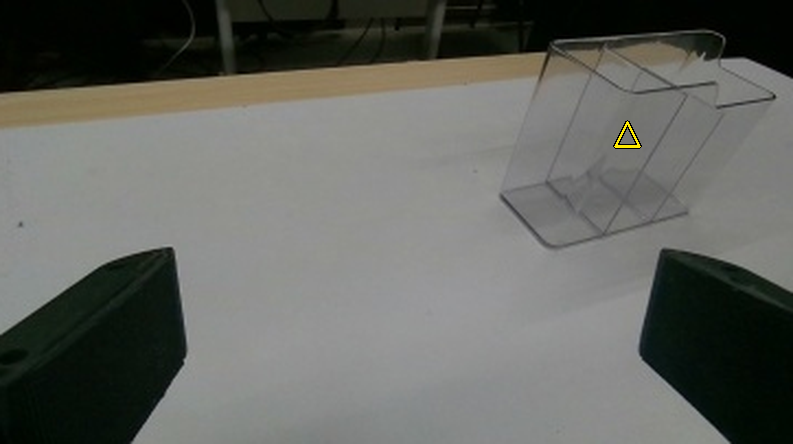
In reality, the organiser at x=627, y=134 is 159 millimeters wide.
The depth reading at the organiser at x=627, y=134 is 235 millimeters.
